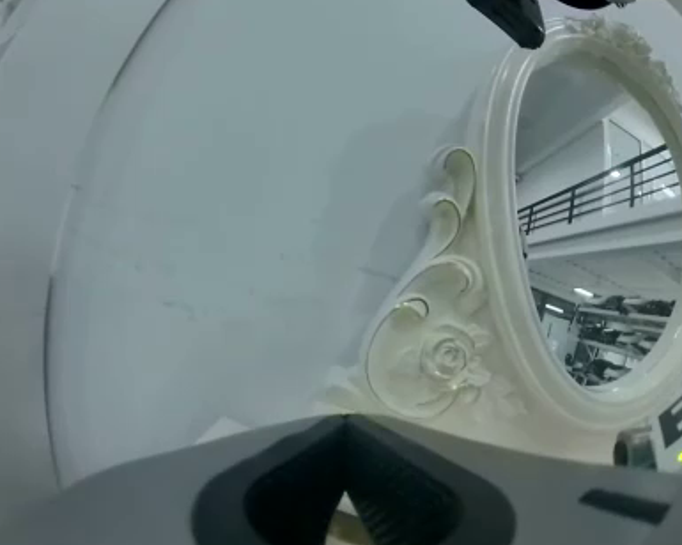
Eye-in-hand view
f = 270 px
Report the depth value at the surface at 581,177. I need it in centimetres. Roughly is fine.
30 centimetres

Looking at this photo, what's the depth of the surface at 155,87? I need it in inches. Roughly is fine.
15 inches

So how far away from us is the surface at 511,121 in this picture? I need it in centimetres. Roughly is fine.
26 centimetres

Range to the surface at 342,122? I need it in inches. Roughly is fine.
14 inches

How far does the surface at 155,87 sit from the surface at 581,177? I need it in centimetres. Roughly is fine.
74 centimetres

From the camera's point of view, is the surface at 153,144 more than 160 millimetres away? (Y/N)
Y

